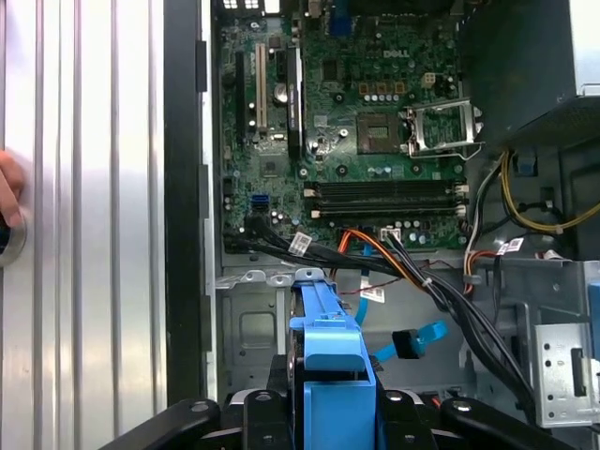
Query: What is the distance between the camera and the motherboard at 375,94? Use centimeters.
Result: Approx. 37.9 centimeters.
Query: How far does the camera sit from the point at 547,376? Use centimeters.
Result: Approx. 22.1 centimeters.
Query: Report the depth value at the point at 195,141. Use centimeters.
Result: Approx. 21.4 centimeters.
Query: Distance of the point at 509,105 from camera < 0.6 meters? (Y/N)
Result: Y.
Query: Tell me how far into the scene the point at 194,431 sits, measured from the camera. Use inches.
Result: Approx. 3.9 inches.
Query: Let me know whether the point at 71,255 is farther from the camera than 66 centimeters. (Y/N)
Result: N.
